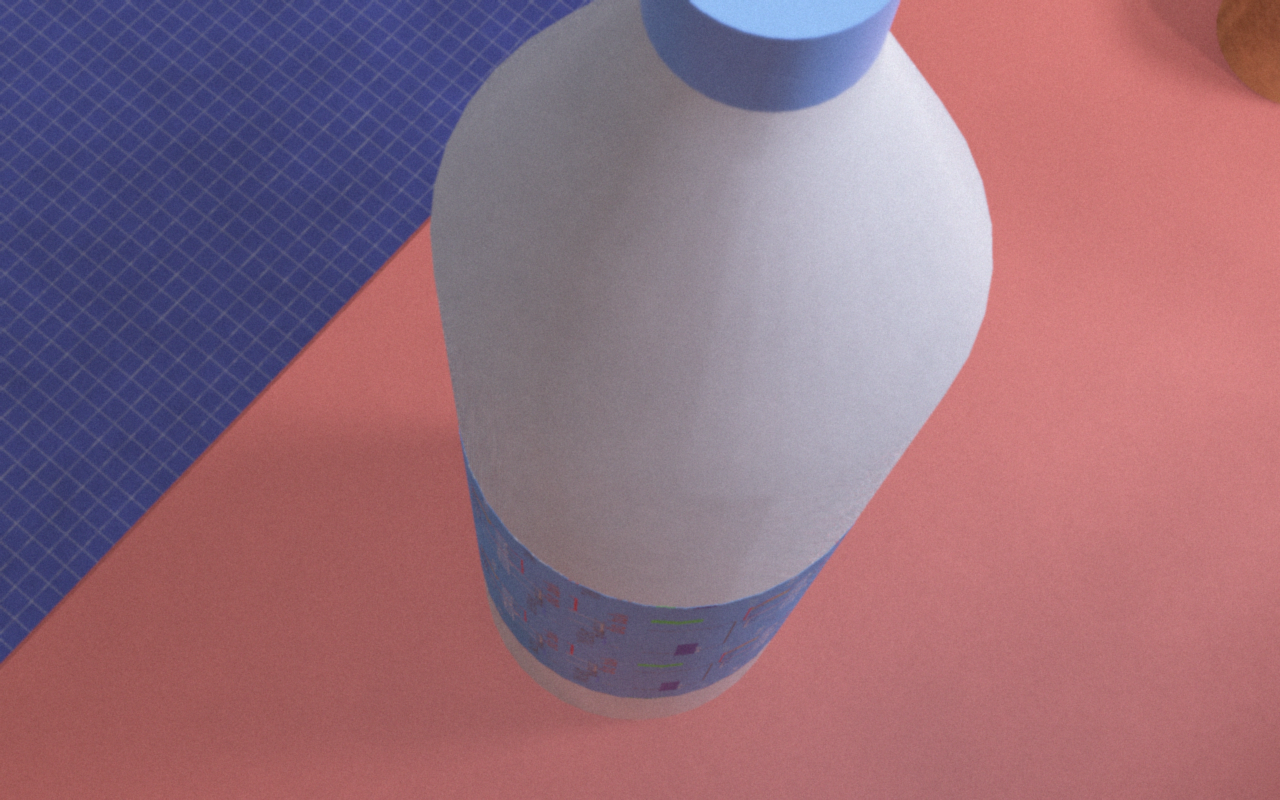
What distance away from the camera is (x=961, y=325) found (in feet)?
0.788

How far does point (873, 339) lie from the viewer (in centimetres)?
22.3

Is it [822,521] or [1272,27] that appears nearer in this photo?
[822,521]

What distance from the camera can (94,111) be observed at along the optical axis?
5.000ft

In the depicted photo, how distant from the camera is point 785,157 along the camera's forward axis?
0.640 feet

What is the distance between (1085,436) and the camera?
1.610ft

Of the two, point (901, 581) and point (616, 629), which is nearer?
point (616, 629)

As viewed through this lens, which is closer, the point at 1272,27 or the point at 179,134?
the point at 1272,27

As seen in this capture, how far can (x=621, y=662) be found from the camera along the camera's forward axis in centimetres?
37.0

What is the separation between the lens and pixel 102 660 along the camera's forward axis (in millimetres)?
452

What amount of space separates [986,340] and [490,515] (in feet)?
0.754

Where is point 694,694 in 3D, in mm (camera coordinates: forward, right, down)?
(426, 14, 78)

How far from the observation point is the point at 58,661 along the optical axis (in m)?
0.451

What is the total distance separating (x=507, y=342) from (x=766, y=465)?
4.1 centimetres

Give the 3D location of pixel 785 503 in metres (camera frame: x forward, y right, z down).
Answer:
(0.243, 0.022, 0.016)

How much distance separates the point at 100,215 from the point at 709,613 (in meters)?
1.298

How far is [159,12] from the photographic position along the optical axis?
156.3 cm

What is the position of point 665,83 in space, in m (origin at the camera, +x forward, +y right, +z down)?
(0.190, 0.003, -0.038)

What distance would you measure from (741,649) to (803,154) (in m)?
0.204

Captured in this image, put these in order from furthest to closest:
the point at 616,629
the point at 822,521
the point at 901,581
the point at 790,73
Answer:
the point at 901,581, the point at 616,629, the point at 822,521, the point at 790,73

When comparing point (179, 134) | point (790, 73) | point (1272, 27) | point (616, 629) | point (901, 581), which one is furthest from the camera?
point (179, 134)

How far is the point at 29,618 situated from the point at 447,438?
3.324ft

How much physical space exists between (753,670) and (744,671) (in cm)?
1.8
